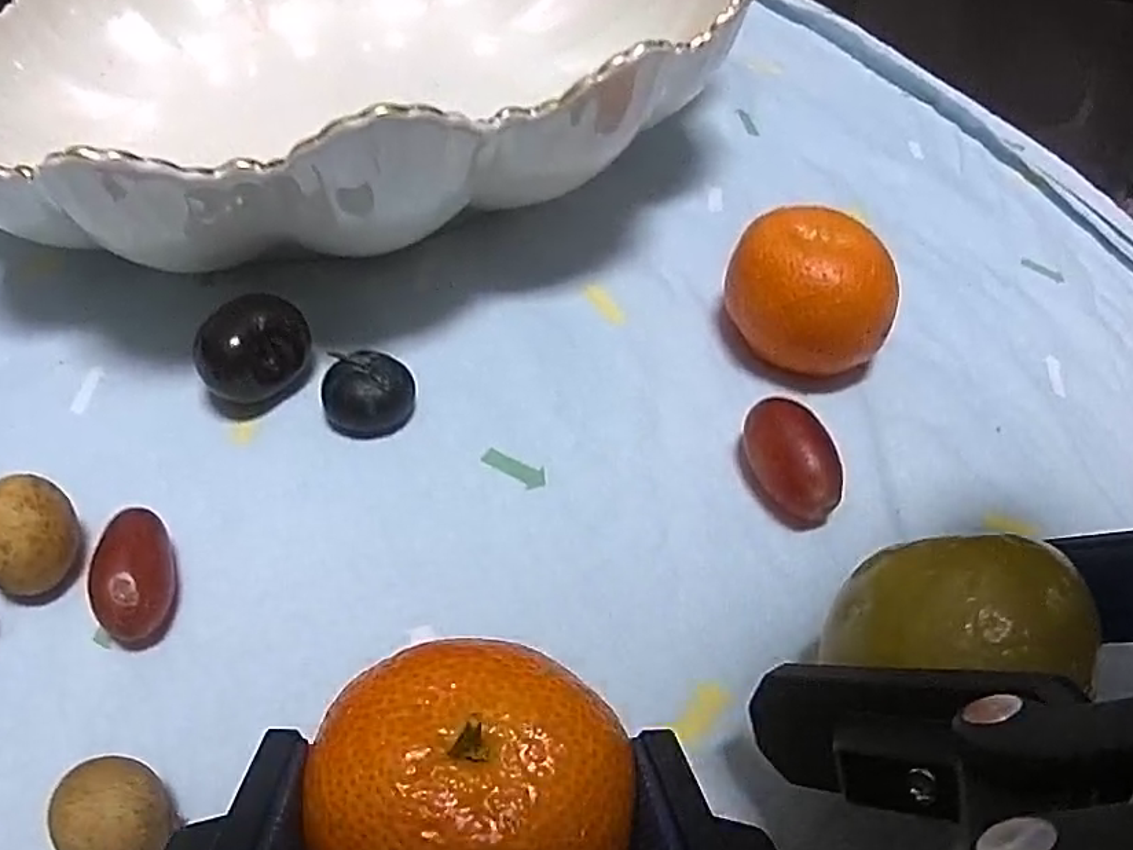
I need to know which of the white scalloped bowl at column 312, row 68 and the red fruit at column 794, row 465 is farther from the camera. the white scalloped bowl
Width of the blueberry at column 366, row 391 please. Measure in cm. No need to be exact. 2 centimetres
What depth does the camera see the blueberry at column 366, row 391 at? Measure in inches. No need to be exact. 7 inches
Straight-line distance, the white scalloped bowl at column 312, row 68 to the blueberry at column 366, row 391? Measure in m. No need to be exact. 0.19 metres
